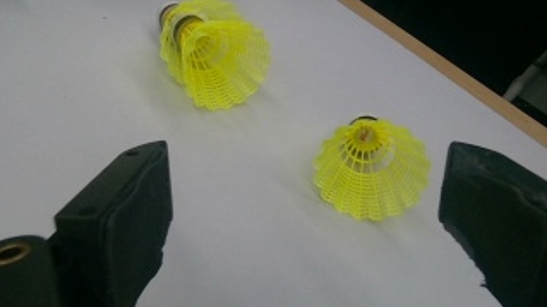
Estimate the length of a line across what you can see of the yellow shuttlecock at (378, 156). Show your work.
True span ≈ 6.0 cm
Opposite edges: (350, 213), (394, 125)
Span in the image = √((394 − 350)² + (213 − 125)²) = 98 px
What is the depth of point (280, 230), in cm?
20.3
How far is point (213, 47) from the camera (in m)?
0.278
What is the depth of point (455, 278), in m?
0.216
